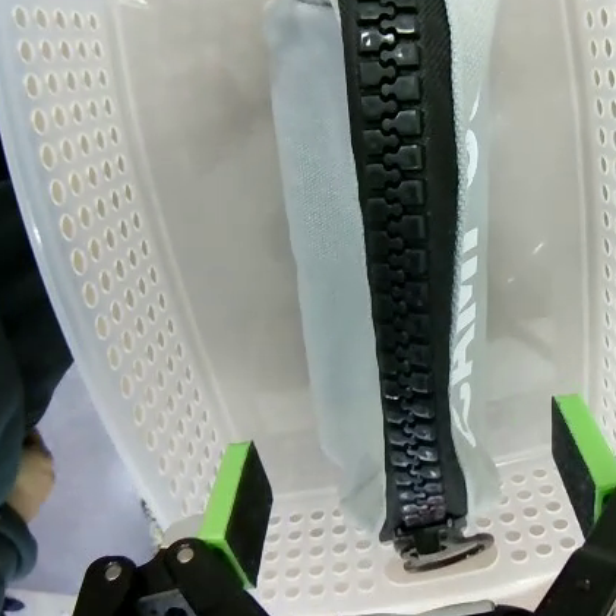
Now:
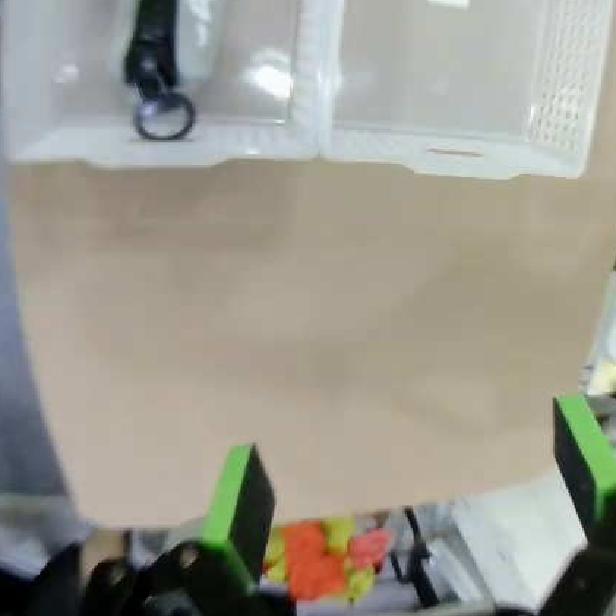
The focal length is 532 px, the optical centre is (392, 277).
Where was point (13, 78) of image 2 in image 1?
hidden
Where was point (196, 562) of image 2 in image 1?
on the gripper
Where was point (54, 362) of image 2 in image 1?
out of view
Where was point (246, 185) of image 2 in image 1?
hidden
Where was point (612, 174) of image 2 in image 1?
out of view
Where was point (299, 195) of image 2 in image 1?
hidden
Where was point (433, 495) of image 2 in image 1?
out of view
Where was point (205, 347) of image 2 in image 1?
out of view
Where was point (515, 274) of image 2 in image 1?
out of view
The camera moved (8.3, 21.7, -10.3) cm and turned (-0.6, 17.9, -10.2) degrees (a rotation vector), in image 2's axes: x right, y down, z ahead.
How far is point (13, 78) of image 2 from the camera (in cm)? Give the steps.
Same point in image 1: hidden, so can't triangulate
Depth by eye ≈ 26.1 cm
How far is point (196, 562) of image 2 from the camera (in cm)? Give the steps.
Same point in image 1: it moves with the camera, so can't triangulate
Depth by eye ≈ 8.9 cm
